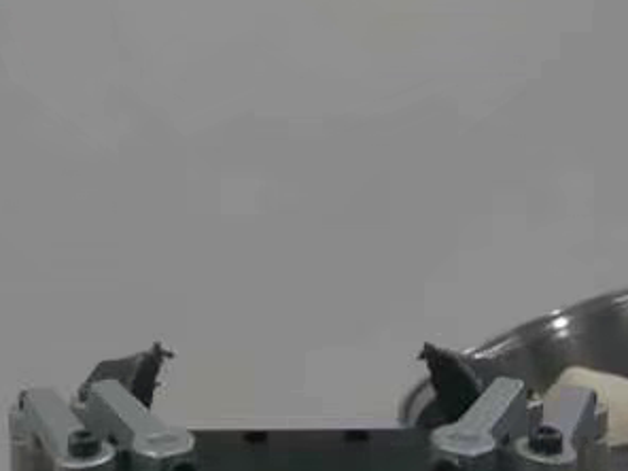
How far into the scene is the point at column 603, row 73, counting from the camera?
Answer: Approximately 76 centimeters.
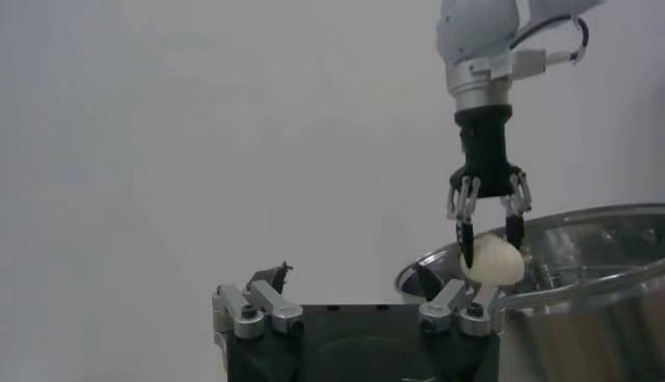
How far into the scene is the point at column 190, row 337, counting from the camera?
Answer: Approximately 60 centimeters.
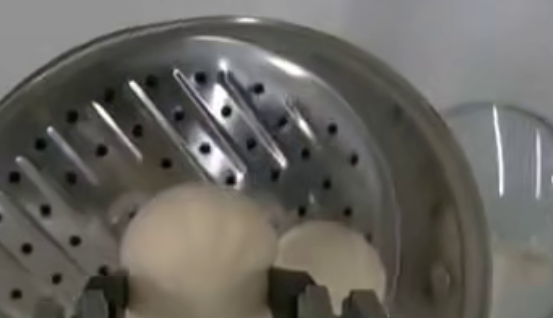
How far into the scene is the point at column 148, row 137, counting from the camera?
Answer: Approximately 30 centimeters.
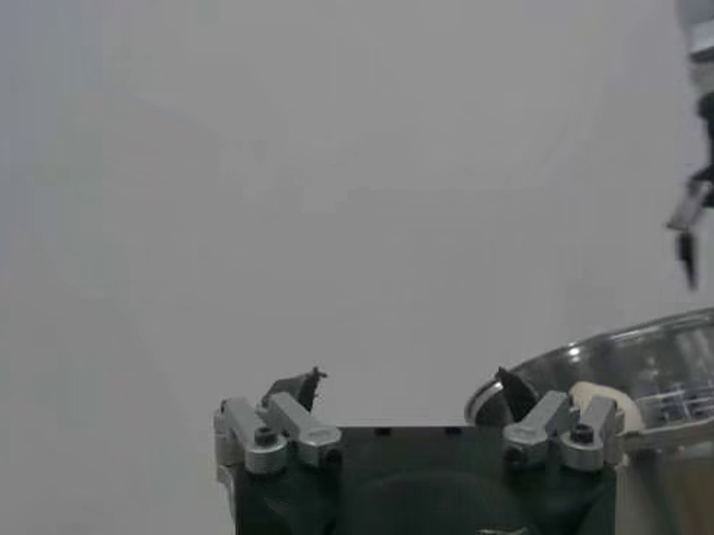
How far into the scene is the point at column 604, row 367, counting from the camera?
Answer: Approximately 46 centimeters.
